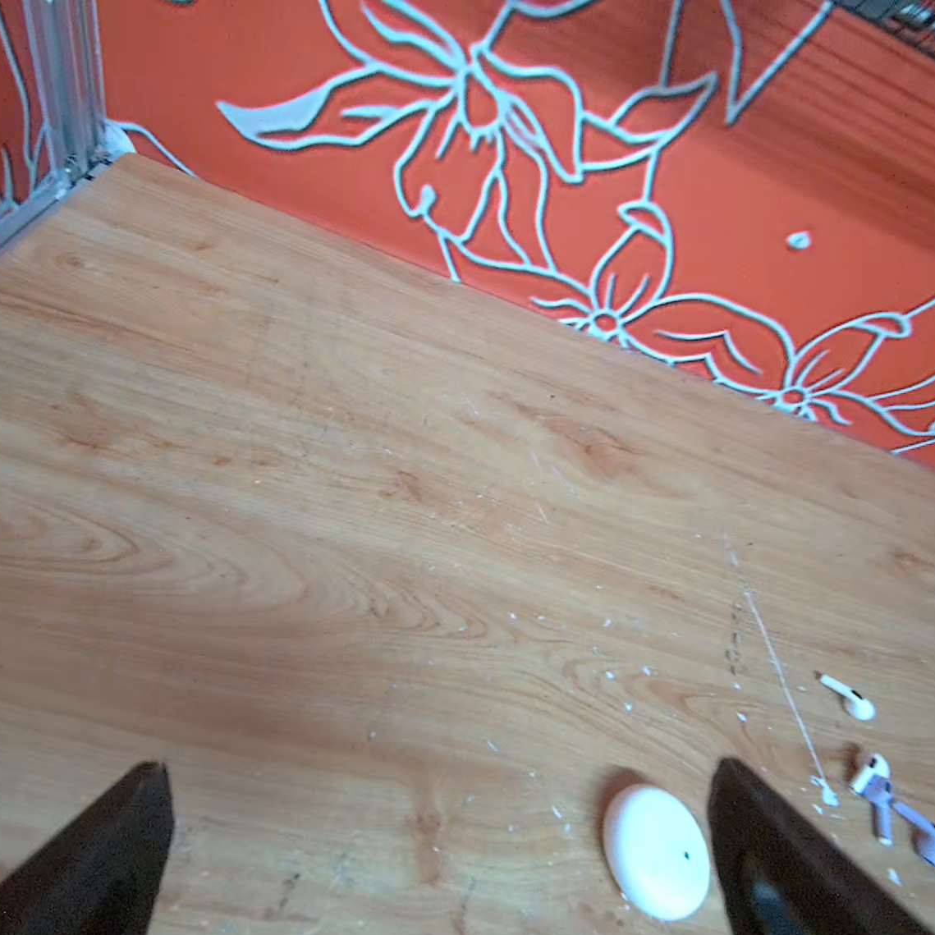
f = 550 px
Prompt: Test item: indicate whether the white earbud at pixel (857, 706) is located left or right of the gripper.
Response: Right, no doubt.

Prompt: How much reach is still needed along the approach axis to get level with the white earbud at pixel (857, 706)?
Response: Around 19.2 centimeters forward.

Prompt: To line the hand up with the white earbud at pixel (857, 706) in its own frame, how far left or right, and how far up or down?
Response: The gripper should go 27.7 centimeters right and 19.9 centimeters down.

